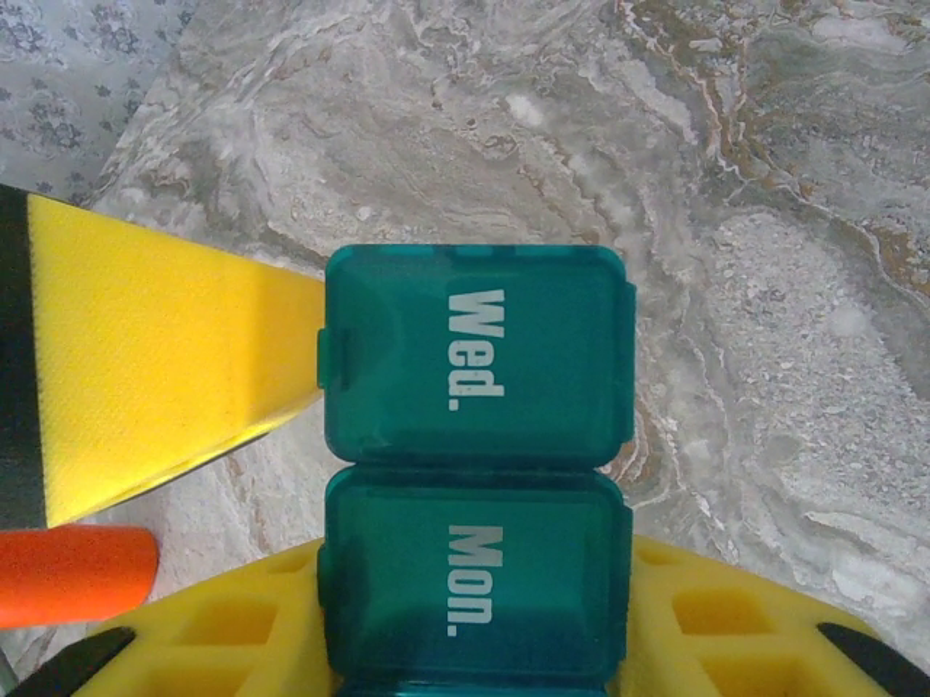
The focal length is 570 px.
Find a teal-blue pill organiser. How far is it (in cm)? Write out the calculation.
Position in the image: (475, 376)
Edge pixels: (345, 470), (598, 472)
Span in pixels = sqrt((598 - 345)**2 + (472 - 470)**2) = 253 px
Actual span ~ 3.3 cm
Depth = focal length * actual span / span in pixels = 570 * 3.3 / 253 = 7.4 cm
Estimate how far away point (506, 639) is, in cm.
7.2
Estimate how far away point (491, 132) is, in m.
0.328
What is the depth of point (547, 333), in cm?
7.1
